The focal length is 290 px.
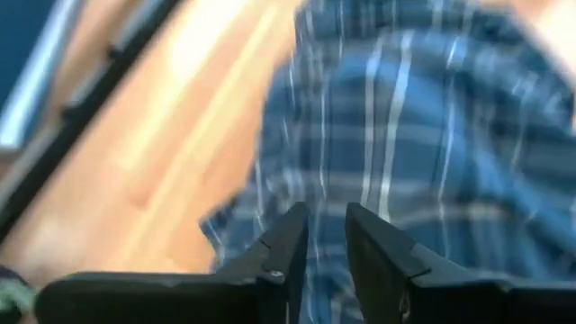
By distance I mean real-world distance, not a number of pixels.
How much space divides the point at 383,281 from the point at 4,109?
39.8 centimetres

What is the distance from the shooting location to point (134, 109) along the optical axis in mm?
336

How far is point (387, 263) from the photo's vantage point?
6.4 centimetres

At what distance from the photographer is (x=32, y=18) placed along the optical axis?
0.34m

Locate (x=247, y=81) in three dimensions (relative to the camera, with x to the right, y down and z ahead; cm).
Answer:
(-4.5, -8.9, 31.1)

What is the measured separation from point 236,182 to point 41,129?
0.840ft

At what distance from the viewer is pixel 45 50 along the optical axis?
353mm

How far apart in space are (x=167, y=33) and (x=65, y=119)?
16.4 centimetres

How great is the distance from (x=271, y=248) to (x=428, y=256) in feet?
0.12

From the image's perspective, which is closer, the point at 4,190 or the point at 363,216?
the point at 363,216

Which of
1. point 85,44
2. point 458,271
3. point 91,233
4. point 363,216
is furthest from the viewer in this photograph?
point 85,44

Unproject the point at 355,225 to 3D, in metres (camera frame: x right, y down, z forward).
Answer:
(0.019, 0.018, 0.086)

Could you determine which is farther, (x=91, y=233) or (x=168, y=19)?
(x=168, y=19)

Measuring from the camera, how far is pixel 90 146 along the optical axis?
328 mm

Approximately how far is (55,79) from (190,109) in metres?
0.20

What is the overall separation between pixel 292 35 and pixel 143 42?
210 millimetres

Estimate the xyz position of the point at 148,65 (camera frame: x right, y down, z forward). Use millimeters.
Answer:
(-180, -126, 365)

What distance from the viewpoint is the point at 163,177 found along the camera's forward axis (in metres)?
0.28

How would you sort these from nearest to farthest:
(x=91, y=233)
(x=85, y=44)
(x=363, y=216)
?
(x=363, y=216)
(x=91, y=233)
(x=85, y=44)

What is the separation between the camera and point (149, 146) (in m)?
0.31

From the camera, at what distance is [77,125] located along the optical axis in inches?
13.29

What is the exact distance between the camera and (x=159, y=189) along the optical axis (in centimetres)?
28.0

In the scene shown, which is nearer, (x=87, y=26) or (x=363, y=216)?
(x=363, y=216)
